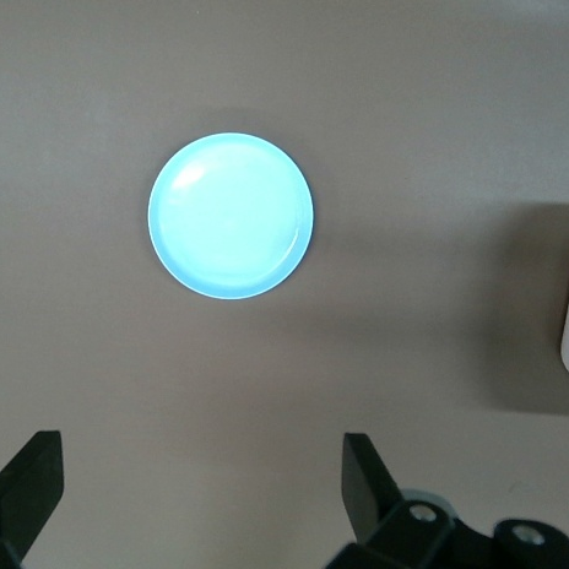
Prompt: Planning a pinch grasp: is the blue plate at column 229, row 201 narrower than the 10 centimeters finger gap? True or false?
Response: False

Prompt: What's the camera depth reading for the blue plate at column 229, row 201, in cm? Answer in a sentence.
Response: The camera sees the blue plate at column 229, row 201 at a depth of 54.4 centimeters.

